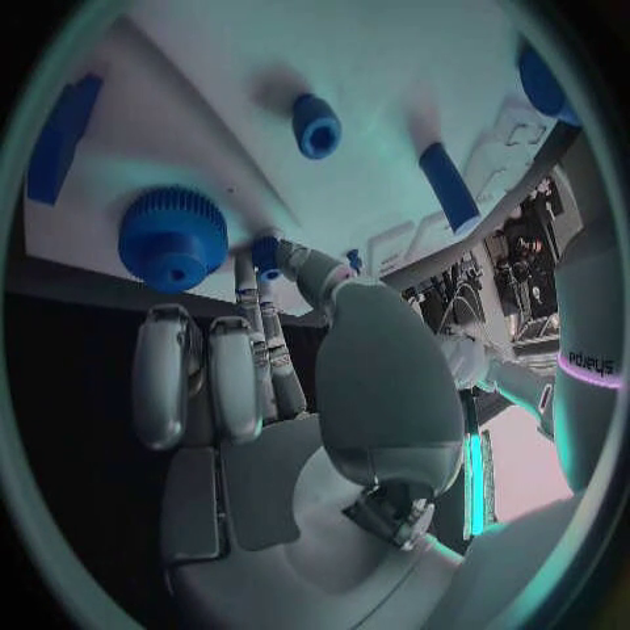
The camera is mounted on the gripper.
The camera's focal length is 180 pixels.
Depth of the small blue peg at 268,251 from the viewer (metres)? 0.117 metres
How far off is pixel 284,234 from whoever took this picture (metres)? 0.121 metres
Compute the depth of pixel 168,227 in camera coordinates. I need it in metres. 0.060 metres
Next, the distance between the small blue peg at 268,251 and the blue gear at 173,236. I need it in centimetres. 6.3 centimetres
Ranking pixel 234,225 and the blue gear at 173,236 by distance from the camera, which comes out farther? pixel 234,225
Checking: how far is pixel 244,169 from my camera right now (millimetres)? 67 millimetres
